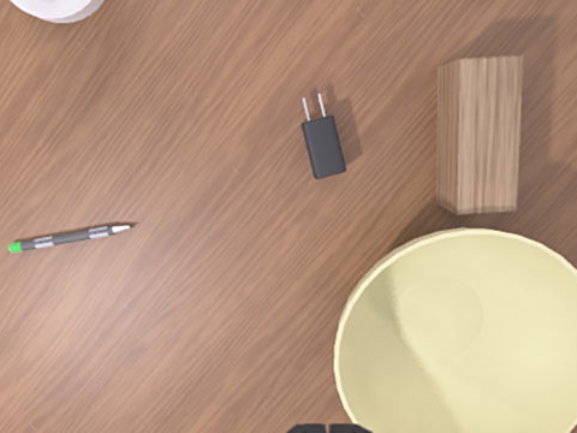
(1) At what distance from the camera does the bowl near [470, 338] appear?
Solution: 42.0 cm
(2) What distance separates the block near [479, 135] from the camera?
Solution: 33.5 cm
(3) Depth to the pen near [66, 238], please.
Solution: 40.1 cm
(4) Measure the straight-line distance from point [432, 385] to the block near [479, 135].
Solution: 22.6 cm
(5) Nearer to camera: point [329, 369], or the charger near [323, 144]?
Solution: the charger near [323, 144]
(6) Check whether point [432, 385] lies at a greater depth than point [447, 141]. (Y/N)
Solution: Y
